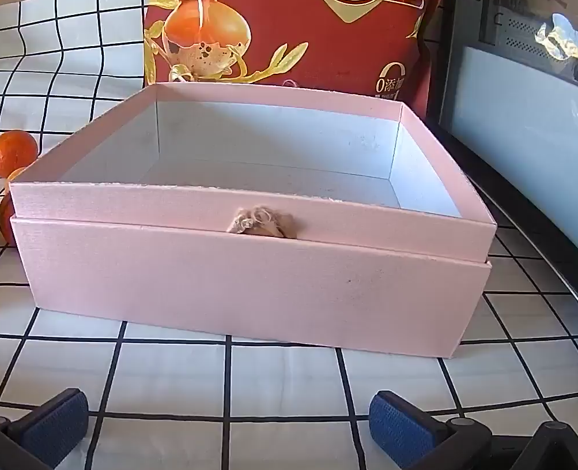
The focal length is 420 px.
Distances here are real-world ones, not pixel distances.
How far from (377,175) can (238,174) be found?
0.113 metres

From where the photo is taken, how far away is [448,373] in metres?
0.177

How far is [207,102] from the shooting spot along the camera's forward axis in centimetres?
32.4

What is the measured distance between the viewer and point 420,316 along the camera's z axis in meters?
0.173

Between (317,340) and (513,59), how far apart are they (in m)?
0.258

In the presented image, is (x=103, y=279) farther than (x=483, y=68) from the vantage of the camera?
No

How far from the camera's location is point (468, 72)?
336mm

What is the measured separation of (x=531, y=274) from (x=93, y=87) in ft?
1.373

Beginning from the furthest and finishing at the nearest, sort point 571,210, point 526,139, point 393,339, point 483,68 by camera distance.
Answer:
point 483,68 > point 526,139 > point 571,210 > point 393,339

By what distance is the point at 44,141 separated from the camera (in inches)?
14.43

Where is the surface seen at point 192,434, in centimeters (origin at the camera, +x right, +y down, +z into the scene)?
(-3.4, 7.1, 13.9)

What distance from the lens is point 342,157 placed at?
342 mm

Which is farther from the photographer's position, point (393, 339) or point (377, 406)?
point (393, 339)

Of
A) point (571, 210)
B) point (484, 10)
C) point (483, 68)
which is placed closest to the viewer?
point (571, 210)

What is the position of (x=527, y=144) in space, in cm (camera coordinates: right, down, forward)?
(16.5, -6.6, 25.9)

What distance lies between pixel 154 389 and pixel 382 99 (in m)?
0.266

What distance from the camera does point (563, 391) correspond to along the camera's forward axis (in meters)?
0.170

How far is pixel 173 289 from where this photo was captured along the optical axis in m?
0.173

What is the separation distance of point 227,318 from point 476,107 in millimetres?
277

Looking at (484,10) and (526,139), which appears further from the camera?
(484,10)

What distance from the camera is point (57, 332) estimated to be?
0.568ft

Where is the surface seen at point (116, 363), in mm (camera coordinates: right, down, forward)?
(-72, 53, 163)

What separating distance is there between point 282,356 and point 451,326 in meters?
0.075
